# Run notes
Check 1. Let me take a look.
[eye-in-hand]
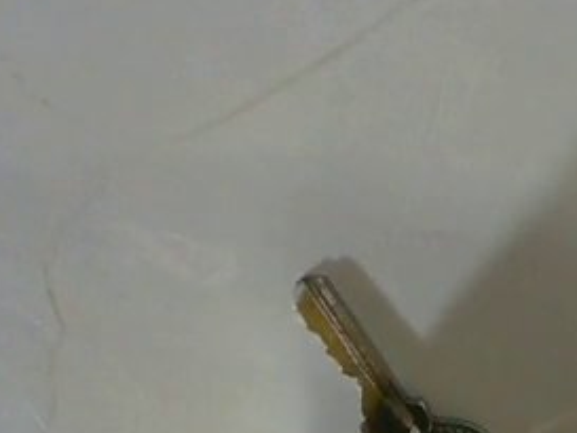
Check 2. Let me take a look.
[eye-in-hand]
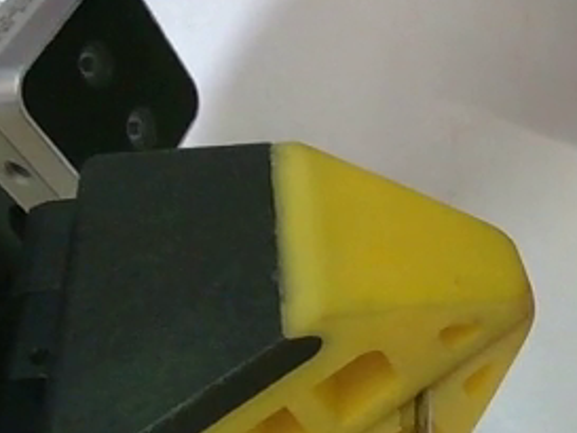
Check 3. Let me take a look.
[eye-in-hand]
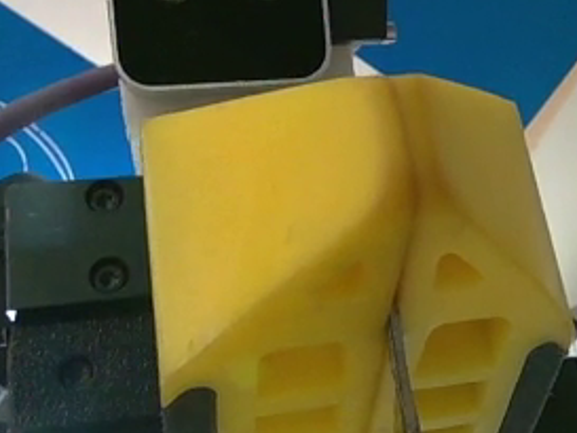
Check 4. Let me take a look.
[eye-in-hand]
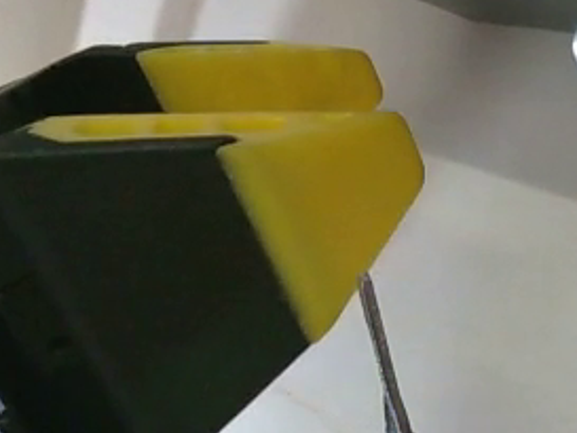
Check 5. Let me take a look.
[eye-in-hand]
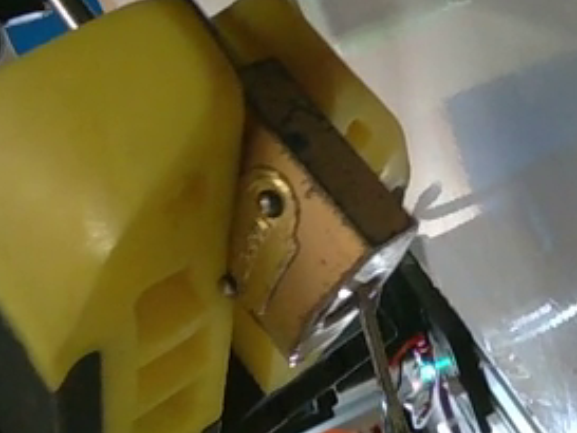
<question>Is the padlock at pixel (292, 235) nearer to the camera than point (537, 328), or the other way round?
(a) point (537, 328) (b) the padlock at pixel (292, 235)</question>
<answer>b</answer>
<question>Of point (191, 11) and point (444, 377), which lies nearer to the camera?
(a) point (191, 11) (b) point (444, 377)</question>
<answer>a</answer>
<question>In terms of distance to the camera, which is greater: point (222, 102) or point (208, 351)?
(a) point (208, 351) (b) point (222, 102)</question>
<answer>a</answer>
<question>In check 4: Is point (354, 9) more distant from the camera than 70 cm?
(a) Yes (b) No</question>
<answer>b</answer>
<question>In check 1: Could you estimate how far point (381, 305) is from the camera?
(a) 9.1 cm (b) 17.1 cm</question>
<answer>a</answer>
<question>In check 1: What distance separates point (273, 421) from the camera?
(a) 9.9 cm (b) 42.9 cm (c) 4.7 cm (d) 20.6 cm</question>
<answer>a</answer>
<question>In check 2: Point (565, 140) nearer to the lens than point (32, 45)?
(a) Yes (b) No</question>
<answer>b</answer>
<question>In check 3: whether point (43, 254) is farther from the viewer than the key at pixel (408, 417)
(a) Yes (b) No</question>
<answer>a</answer>
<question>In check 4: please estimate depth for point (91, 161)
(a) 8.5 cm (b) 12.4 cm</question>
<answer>b</answer>
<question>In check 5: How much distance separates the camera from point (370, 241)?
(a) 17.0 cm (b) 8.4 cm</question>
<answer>b</answer>
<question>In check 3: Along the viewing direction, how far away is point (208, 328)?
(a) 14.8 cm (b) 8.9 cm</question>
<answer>b</answer>
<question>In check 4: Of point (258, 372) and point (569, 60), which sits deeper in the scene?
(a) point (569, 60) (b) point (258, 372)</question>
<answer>a</answer>
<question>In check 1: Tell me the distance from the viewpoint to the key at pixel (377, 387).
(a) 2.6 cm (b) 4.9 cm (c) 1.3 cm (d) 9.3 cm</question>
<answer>d</answer>
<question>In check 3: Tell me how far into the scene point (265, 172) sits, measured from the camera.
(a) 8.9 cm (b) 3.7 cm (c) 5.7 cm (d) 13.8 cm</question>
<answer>a</answer>
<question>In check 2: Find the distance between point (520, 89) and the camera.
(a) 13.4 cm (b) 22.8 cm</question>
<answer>b</answer>
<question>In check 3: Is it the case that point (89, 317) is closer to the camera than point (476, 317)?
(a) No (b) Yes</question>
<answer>a</answer>
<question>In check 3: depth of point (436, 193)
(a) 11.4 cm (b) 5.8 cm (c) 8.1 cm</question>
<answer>c</answer>
